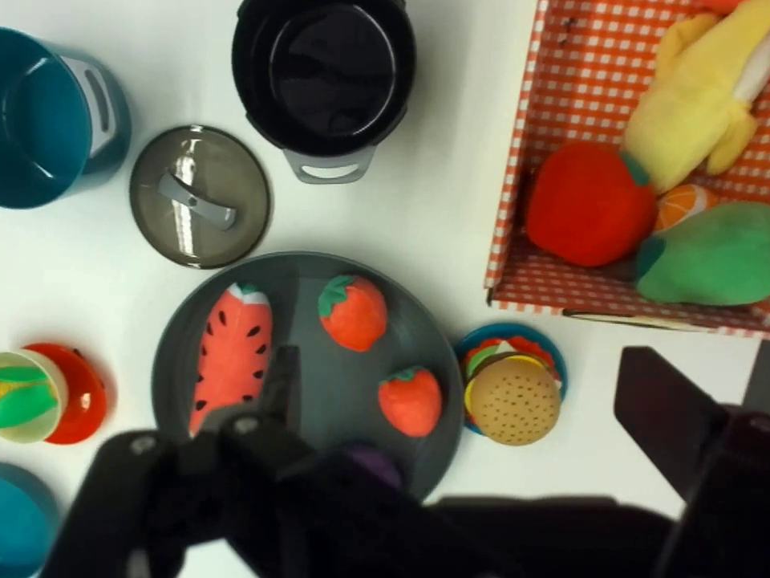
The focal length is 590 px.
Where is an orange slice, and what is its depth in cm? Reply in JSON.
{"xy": [682, 205], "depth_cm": 38.5}
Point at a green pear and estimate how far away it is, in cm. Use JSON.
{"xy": [722, 253], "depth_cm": 33.1}
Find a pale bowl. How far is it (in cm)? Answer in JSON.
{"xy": [34, 431], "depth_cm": 47.8}
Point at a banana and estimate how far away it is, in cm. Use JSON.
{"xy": [685, 120], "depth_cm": 36.7}
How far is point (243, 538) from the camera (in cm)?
11.5
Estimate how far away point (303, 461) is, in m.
0.10
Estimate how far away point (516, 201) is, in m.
0.38
